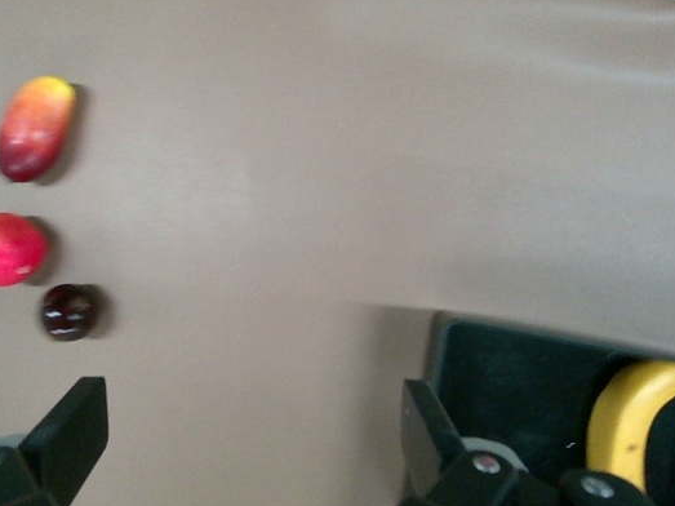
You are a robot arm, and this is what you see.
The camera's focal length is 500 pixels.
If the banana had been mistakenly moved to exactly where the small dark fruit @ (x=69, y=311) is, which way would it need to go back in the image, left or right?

right

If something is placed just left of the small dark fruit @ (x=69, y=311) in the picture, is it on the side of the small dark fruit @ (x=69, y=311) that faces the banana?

no

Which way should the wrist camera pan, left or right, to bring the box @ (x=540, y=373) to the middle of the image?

right

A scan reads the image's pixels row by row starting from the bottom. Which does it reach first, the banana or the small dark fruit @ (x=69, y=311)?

the banana

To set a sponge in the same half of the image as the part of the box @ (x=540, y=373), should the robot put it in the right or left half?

right

